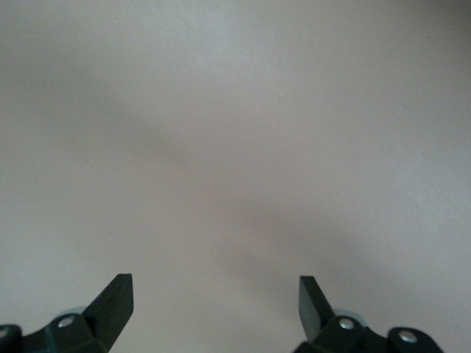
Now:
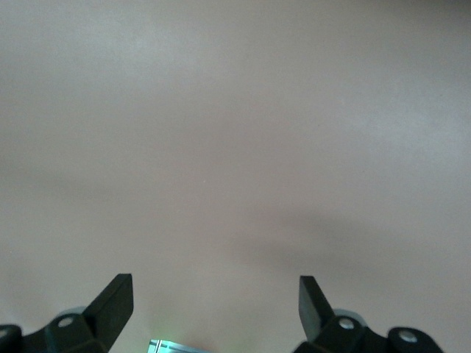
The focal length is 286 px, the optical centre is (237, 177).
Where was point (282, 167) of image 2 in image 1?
[319, 275]
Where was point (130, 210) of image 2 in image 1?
[115, 250]
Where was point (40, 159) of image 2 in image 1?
[32, 151]
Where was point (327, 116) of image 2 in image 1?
[405, 237]
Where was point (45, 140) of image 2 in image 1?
[45, 131]
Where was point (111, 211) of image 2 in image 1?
[92, 241]
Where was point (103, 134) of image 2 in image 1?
[115, 150]
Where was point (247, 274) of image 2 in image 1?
out of view
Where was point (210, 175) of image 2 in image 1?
[226, 249]
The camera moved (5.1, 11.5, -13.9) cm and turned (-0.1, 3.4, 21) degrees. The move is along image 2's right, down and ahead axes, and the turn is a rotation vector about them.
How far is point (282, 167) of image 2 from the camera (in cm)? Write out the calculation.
In image 1: (319, 275)
Lens distortion: small
With the camera's turn undone = (319, 275) rotated by (0.1, -3.4, -21) degrees = (330, 240)
Parallax in y = 240 - 167 = 73 px
Pixels from centre = 240 - 177 = 63 px
Depth = (focal length × move down - pixels from centre × move ahead) / parallax = (286 × 11.5 - 63 × (-13.9)) / 73 = (3289 - (-875.7)) / 73 = 4164.7 / 73 = 57.1 cm
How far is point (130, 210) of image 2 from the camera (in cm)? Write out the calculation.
In image 1: (115, 250)
Lens distortion: small
With the camera's turn undone = (115, 250) rotated by (0.1, -3.4, -21) degrees = (130, 294)
Parallax in y = 294 - 210 = 84 px
Pixels from centre = 294 - 177 = 117 px
Depth = (focal length × move down - pixels from centre × move ahead) / parallax = (286 × 11.5 - 117 × (-13.9)) / 84 = (3289 - (-1626.3)) / 84 = 4915.3 / 84 = 58.5 cm
